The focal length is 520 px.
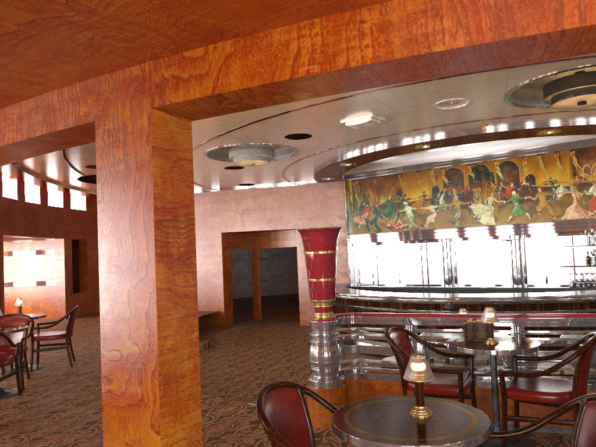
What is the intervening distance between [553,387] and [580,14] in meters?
2.74

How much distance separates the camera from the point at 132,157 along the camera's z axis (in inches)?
86.9

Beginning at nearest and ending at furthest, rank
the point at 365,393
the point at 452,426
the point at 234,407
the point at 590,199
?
1. the point at 452,426
2. the point at 365,393
3. the point at 234,407
4. the point at 590,199

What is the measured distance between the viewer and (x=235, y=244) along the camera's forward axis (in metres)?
13.9

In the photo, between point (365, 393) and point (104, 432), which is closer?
point (104, 432)

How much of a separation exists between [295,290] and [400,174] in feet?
43.8

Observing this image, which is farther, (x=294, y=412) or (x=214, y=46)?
(x=294, y=412)

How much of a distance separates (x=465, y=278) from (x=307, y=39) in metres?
10.0

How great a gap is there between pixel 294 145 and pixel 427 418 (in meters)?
6.84

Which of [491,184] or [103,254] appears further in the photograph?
[491,184]

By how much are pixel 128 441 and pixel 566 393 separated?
8.84ft

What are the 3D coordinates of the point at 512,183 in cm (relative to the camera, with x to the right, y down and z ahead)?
(429, -94, 1032)

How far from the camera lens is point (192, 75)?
81.3 inches

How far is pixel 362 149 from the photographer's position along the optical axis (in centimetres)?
911

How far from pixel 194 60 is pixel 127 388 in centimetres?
140

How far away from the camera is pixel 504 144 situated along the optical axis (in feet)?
33.6

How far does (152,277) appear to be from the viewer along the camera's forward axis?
2.14m

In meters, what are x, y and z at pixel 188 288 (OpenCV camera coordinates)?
(-0.49, 0.26, 2.31)

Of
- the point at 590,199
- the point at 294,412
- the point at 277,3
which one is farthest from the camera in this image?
the point at 590,199

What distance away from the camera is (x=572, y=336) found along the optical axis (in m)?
4.67

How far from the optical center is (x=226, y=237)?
538 inches

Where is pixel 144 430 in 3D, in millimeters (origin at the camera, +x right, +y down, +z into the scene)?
(-640, 831, 2146)

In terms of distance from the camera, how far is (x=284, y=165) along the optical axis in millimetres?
10437
